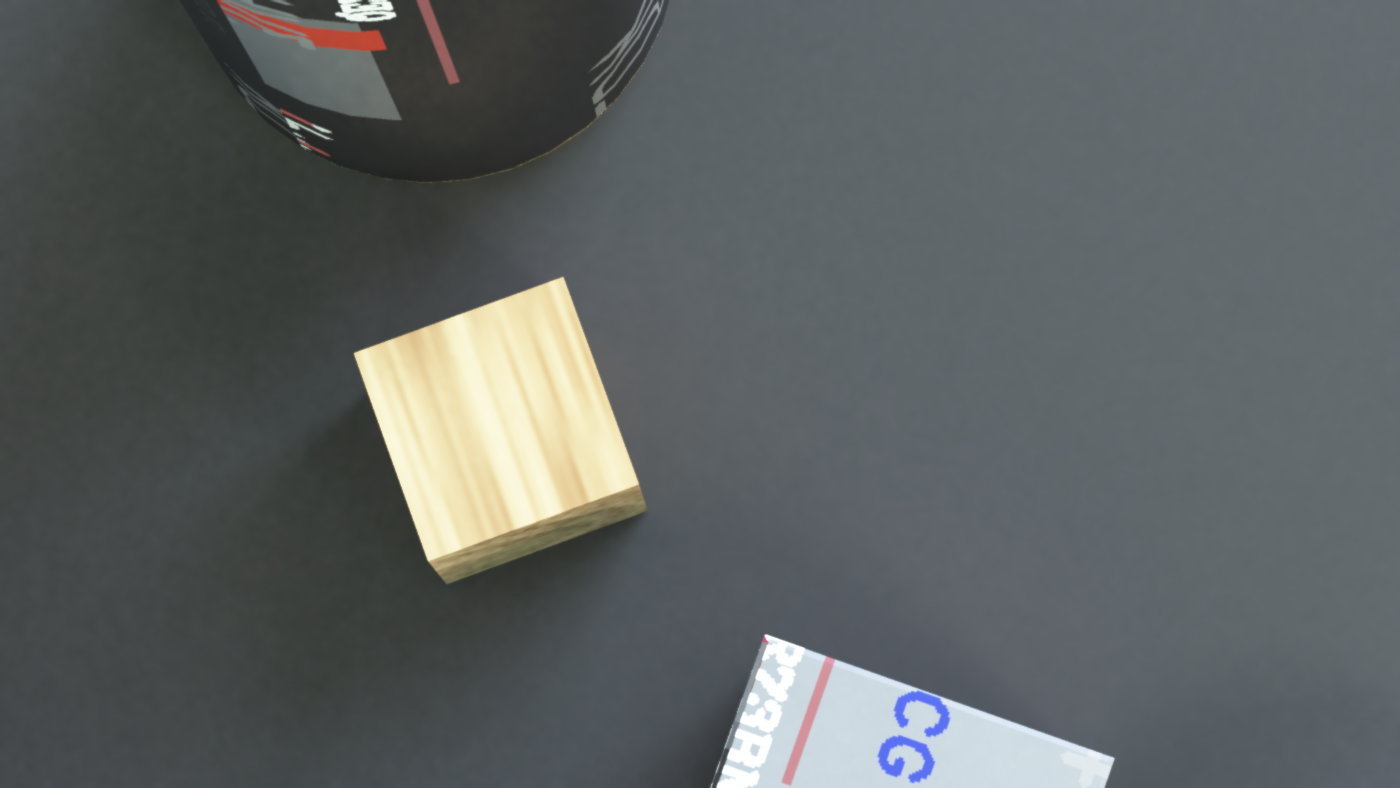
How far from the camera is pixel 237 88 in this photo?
0.614 meters

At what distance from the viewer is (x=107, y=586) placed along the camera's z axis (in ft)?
2.023

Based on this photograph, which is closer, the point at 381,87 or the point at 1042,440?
the point at 381,87

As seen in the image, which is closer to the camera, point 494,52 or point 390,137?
point 494,52

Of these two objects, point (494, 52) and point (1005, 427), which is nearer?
point (494, 52)

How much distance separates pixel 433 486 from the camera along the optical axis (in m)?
0.588

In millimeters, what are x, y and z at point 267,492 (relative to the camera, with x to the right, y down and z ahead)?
(-58, 13, 618)

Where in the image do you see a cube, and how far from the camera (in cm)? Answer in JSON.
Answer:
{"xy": [500, 431], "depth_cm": 58.9}

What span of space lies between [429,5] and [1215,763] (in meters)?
0.161

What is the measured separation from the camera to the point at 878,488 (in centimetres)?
61.5

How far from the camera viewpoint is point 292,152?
624 millimetres

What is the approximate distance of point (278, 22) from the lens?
1.739ft

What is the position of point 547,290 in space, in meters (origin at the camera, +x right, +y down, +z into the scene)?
(-0.019, -0.013, 0.592)

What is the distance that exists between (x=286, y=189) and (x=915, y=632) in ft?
0.339

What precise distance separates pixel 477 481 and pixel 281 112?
0.054 meters

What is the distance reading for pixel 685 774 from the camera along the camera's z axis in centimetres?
61.1

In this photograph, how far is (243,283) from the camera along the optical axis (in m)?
0.622

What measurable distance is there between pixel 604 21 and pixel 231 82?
0.068 meters
